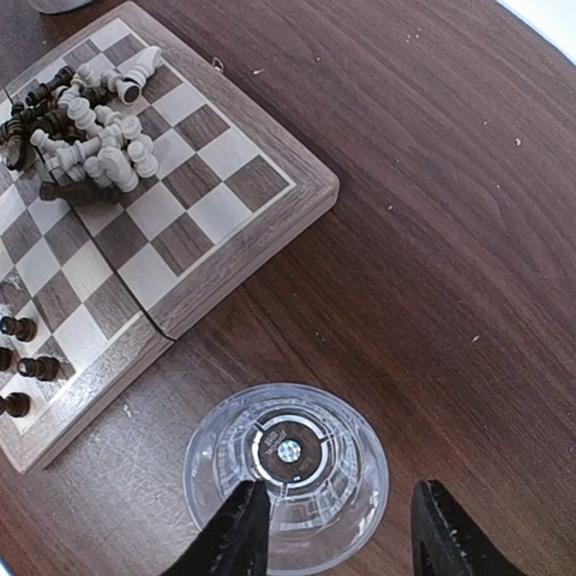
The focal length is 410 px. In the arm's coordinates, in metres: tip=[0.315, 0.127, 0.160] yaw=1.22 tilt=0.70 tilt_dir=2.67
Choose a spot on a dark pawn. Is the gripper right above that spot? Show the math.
Dark pawn: pixel (22, 329)
Where the gripper would land: (315, 444)
Offset right in the image ≈ -0.184 m
Offset up in the image ≈ 0.060 m
Image right, in the arm's axes = (cos(yaw), sin(yaw)) = (cos(1.22), sin(1.22)) = (0.344, 0.939)
Image up, in the arm's axes = (-sin(yaw), cos(yaw)) = (-0.939, 0.344)
Move = offset right × image right + offset up × image up = -0.184 × (0.344, 0.939) + 0.060 × (-0.939, 0.344) = (-0.120, -0.152) m
Goal = tip + move = (0.315, 0.127) + (-0.120, -0.152) = (0.195, -0.025) m
Distance to move = √((-0.120)² + (-0.152)²) = 0.194 m
Lined up (within 0.02 m)? 0.194 ≥ 0.02, so no
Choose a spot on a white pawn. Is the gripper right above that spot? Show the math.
White pawn: pixel (144, 161)
Where the gripper would land: (315, 444)
Offset right in the image ≈ -0.109 m
Offset up in the image ≈ 0.168 m
Image right, in the arm's axes = (cos(yaw), sin(yaw)) = (cos(1.22), sin(1.22)) = (0.344, 0.939)
Image up, in the arm's axes = (-sin(yaw), cos(yaw)) = (-0.939, 0.344)
Move = offset right × image right + offset up × image up = -0.109 × (0.344, 0.939) + 0.168 × (-0.939, 0.344) = (-0.195, -0.045) m
Goal = tip + move = (0.315, 0.127) + (-0.195, -0.045) = (0.120, 0.082) m
Distance to move = √((-0.195)² + (-0.045)²) = 0.200 m
Lined up (within 0.02 m)? 0.200 ≥ 0.02, so no
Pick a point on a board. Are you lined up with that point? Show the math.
Board: pixel (113, 281)
Where the gripper would land: (315, 444)
Offset right in the image ≈ -0.125 m
Offset up in the image ≈ 0.094 m
Image right, in the arm's axes = (cos(yaw), sin(yaw)) = (cos(1.22), sin(1.22)) = (0.344, 0.939)
Image up, in the arm's axes = (-sin(yaw), cos(yaw)) = (-0.939, 0.344)
Move = offset right × image right + offset up × image up = -0.125 × (0.344, 0.939) + 0.094 × (-0.939, 0.344) = (-0.131, -0.085) m
Goal = tip + move = (0.315, 0.127) + (-0.131, -0.085) = (0.184, 0.042) m
Distance to move = √((-0.131)² + (-0.085)²) = 0.156 m
Lined up (within 0.02 m)? 0.156 ≥ 0.02, so no
